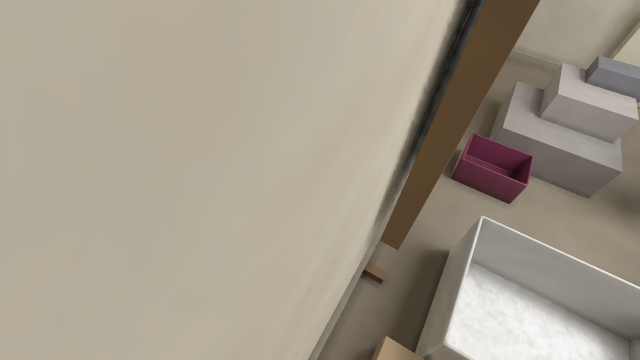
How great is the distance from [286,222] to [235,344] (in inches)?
5.18

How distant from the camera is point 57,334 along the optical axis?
0.345ft

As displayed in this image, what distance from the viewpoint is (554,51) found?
117.47 inches

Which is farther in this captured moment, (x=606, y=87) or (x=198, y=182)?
(x=606, y=87)

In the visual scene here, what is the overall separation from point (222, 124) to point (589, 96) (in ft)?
8.501

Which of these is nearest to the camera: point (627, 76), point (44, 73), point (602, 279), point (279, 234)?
point (44, 73)

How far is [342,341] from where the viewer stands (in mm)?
1434

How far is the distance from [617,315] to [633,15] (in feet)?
8.467

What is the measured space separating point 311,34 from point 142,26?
0.325ft

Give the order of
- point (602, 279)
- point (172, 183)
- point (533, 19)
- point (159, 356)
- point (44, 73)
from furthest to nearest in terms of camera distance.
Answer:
point (533, 19) > point (602, 279) > point (159, 356) > point (172, 183) > point (44, 73)

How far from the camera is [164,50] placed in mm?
94

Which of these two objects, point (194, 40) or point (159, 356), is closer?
point (194, 40)

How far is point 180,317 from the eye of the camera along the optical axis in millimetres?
176

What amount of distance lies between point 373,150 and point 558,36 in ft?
11.392

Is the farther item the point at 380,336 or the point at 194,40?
the point at 380,336

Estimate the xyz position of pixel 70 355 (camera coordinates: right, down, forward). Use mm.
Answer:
(-92, 65, 115)

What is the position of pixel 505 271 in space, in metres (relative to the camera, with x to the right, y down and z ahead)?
(0.973, 0.480, 1.624)

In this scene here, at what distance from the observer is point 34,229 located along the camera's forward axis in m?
0.083

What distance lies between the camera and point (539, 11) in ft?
9.332

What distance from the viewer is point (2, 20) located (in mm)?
61

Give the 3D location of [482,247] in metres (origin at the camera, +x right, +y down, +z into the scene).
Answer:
(0.837, 0.347, 1.593)

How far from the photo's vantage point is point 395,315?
1.521 meters
